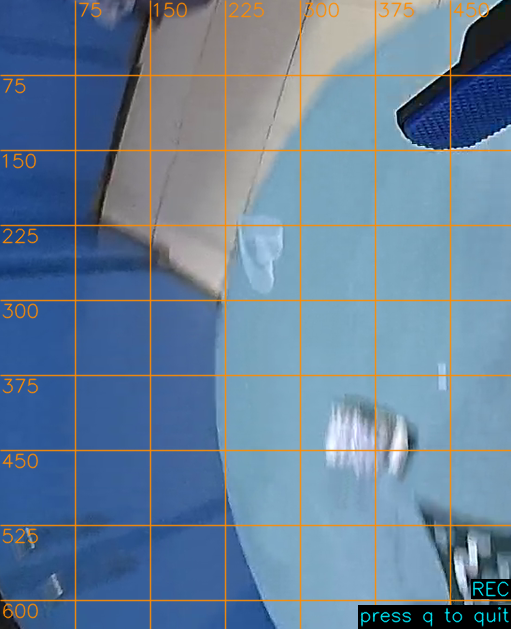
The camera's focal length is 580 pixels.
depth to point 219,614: 51.8cm
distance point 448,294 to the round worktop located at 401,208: 5.6cm
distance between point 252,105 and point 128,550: 97.7cm
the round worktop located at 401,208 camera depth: 31.8cm
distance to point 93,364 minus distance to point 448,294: 59.6cm
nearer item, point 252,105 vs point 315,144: point 315,144
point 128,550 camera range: 56.2cm
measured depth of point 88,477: 65.0cm
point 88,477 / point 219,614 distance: 23.6cm
